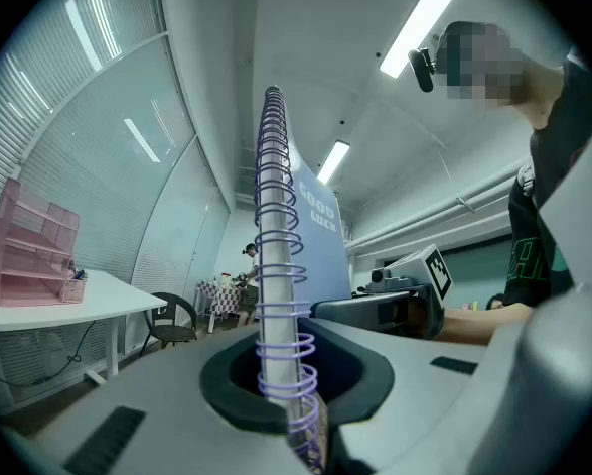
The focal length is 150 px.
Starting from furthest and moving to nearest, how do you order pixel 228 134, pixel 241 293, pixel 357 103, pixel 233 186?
pixel 233 186, pixel 241 293, pixel 228 134, pixel 357 103

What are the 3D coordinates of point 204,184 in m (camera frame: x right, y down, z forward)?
(-1.280, -0.761, 1.875)

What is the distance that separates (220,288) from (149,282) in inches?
47.16

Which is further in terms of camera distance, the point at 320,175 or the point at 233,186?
the point at 233,186

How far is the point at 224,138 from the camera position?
192.3 centimetres

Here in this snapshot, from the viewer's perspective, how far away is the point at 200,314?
247.5 centimetres

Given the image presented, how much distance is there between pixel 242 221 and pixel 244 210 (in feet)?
0.967

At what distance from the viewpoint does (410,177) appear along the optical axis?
7.785 feet

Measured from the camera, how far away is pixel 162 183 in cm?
105.8

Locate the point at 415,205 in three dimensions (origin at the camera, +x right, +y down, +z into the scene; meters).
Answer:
(2.055, -0.555, 2.227)

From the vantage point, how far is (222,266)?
3044 mm

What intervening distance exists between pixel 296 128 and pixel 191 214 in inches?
82.13

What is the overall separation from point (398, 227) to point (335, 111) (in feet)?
6.426

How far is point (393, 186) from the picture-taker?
9.109 feet

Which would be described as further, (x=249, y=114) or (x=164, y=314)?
(x=249, y=114)

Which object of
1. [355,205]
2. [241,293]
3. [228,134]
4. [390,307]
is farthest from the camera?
[355,205]

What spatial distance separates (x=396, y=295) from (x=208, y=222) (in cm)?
268.7

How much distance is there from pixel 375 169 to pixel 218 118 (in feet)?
8.940

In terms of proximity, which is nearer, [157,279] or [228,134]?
[157,279]

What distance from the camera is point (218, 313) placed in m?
2.187

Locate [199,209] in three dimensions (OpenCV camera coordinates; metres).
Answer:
(-1.366, -0.407, 1.916)

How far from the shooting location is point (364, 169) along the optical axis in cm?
264.5

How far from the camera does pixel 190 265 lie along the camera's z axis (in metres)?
1.929
